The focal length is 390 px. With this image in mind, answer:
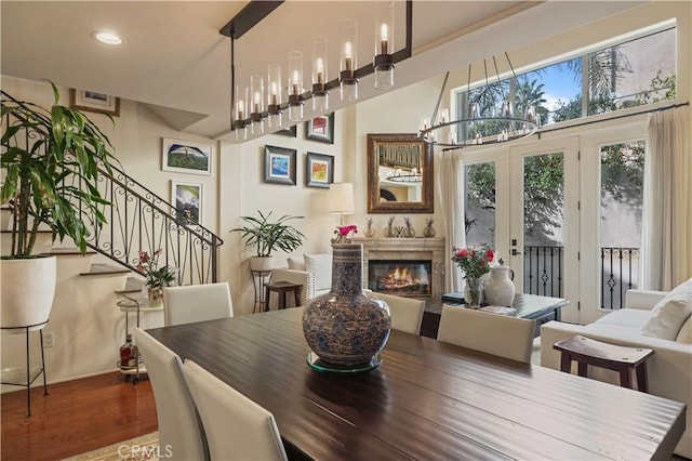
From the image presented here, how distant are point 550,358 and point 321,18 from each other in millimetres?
2543

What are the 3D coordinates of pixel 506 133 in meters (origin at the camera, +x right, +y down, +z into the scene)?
(1.68, -1.01, 4.04)

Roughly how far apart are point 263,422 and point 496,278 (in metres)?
3.08

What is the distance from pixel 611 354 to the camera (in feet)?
6.88

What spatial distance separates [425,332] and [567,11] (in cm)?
247

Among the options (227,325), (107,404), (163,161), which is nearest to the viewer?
(227,325)

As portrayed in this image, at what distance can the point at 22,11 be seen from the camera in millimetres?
2078

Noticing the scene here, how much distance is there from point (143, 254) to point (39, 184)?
50.7 inches

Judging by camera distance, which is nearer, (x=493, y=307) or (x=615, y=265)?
(x=493, y=307)

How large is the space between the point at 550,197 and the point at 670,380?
11.7ft

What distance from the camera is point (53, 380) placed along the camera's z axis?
125 inches

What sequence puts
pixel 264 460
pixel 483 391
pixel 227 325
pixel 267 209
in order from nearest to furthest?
1. pixel 264 460
2. pixel 483 391
3. pixel 227 325
4. pixel 267 209

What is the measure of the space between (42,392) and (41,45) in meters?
2.55

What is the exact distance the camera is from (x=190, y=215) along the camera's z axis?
486 cm

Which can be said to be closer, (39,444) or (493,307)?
(39,444)

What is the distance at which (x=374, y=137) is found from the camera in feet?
20.9

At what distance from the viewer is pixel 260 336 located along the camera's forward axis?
1966 millimetres

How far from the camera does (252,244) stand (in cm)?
538

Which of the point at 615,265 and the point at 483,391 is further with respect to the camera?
the point at 615,265

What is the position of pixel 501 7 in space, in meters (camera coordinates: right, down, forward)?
(0.78, -1.13, 1.95)

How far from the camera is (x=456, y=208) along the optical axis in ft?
19.5

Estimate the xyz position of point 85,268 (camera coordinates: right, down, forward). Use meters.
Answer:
(-2.22, 0.33, 3.29)

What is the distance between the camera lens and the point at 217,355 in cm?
167
